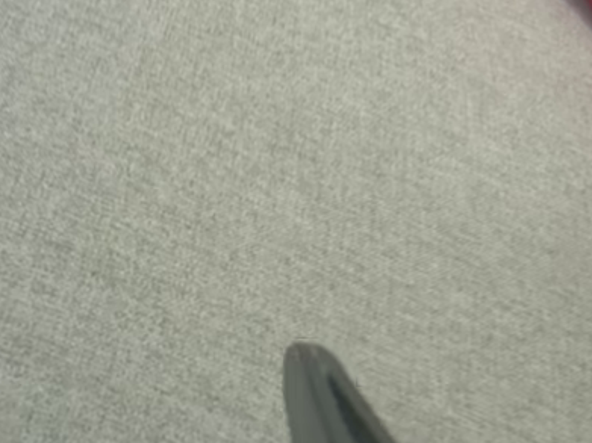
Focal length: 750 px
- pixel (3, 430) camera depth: 12 cm
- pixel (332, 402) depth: 9 cm
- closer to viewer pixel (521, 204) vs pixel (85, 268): Pixel (85, 268)
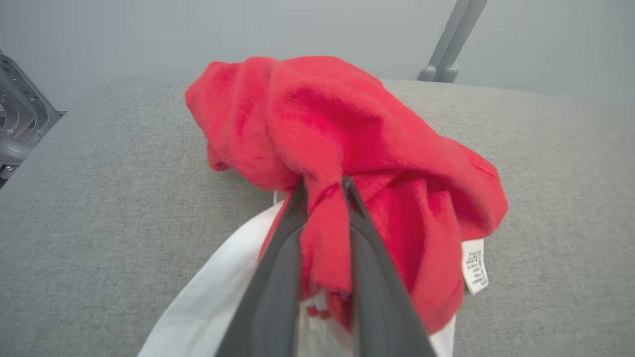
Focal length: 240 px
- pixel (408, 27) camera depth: 52 cm
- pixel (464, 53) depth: 58 cm
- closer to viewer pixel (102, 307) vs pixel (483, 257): Pixel (102, 307)
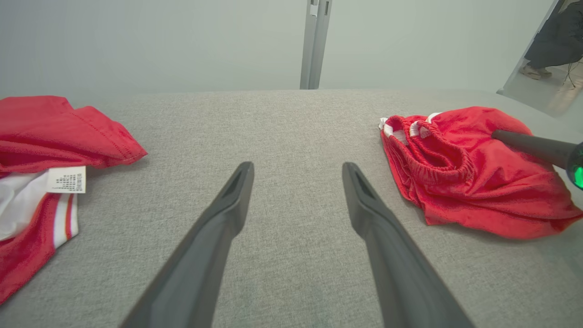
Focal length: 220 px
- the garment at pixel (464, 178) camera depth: 20 cm
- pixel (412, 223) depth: 20 cm
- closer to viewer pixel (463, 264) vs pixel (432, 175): Pixel (463, 264)
